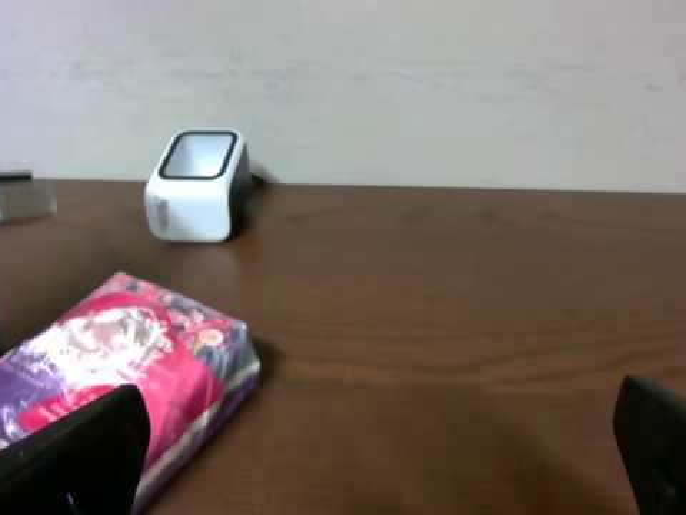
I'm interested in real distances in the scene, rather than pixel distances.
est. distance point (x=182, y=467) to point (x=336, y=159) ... 41.8 cm
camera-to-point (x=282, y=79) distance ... 55.6 cm
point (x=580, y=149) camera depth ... 54.6 cm
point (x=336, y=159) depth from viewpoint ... 60.0 cm
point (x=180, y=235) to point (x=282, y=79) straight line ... 22.1 cm
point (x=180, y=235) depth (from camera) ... 49.2 cm
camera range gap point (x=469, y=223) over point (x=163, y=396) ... 26.6 cm
